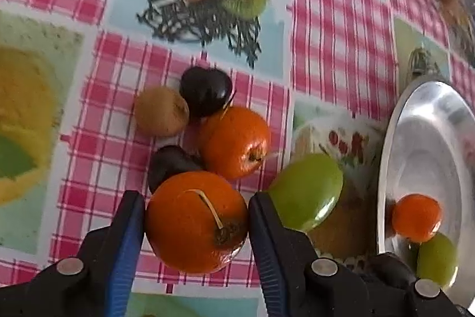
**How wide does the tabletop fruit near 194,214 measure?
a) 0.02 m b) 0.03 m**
b

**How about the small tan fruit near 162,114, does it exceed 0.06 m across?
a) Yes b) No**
b

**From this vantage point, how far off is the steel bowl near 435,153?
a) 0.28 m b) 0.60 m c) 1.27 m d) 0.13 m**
a

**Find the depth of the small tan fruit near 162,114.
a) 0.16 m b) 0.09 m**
a

